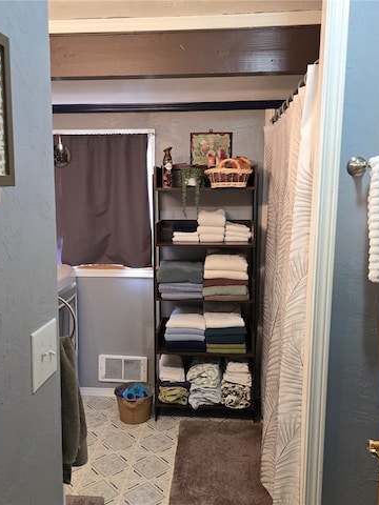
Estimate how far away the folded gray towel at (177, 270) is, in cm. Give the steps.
Endpoints: (156, 272), (203, 272)
Actual size ≈ 29.6 cm
Size in pixels = 203 - 156 = 47 px
Focal length ≈ 470 px
Depth = focal length * actual size / size in pixels = 470 * 29.6 / 47 = 296.0 cm
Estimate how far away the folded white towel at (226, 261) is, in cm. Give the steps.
Endpoints: (204, 261), (247, 263)
Actual size ≈ 27.4 cm
Size in pixels = sqrt((247 - 204)^2 + (263 - 261)^2) = 43 px
Depth = focal length * actual size / size in pixels = 470 * 27.4 / 43 = 299.5 cm
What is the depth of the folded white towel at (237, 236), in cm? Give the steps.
Endpoints: (224, 236), (251, 237)
Actual size ≈ 16.8 cm
Size in pixels = sqrt((251 - 224)^2 + (237 - 236)^2) = 27 px
Depth = focal length * actual size / size in pixels = 470 * 16.8 / 27 = 292.4 cm
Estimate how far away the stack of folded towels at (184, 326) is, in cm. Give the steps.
Endpoints: (184, 305), (184, 351)
Actual size ≈ 29.1 cm
Size in pixels = 351 - 305 = 46 px
Depth = focal length * actual size / size in pixels = 470 * 29.1 / 46 = 297.3 cm
